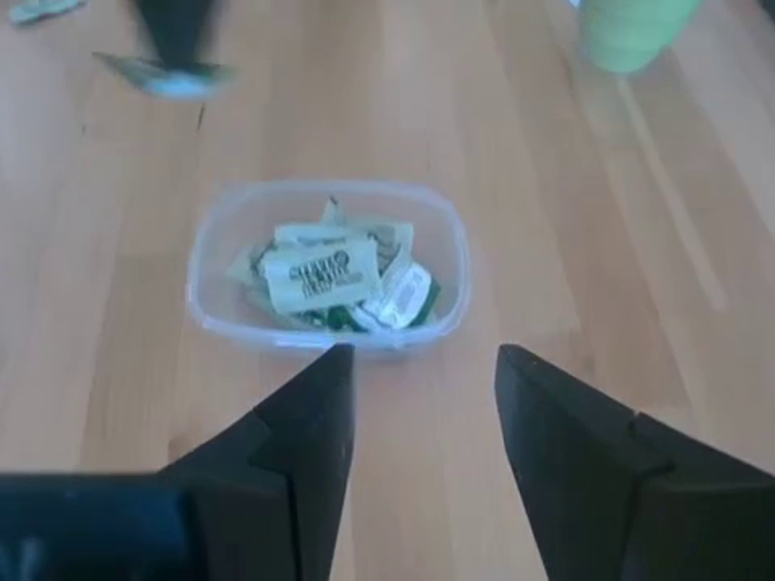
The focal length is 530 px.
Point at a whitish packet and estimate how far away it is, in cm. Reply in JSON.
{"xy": [322, 276], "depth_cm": 27.9}
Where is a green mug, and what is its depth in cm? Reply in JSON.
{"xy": [627, 26], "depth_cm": 37.3}
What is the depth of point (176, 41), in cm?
19.3
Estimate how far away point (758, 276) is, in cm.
32.2
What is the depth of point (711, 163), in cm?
36.7
